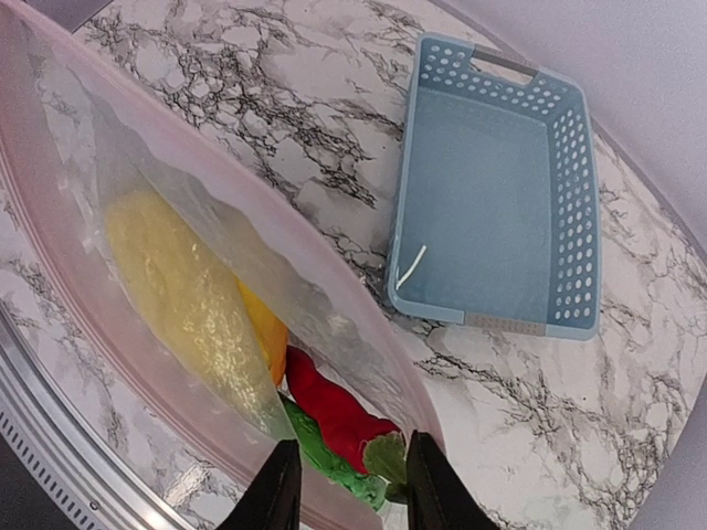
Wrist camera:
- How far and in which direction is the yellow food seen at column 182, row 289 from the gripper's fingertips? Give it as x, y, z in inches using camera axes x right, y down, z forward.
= (-3.0, -1.5, 2.8)
